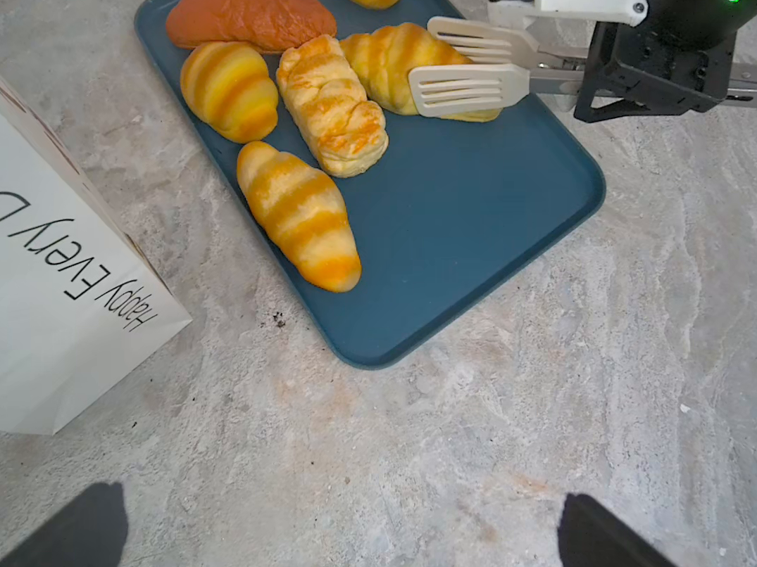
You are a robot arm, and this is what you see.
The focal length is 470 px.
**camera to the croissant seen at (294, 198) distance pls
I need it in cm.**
34.9

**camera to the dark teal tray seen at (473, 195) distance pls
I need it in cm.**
39.8

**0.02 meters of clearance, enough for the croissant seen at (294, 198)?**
Nope

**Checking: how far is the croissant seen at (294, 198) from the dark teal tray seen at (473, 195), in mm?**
153

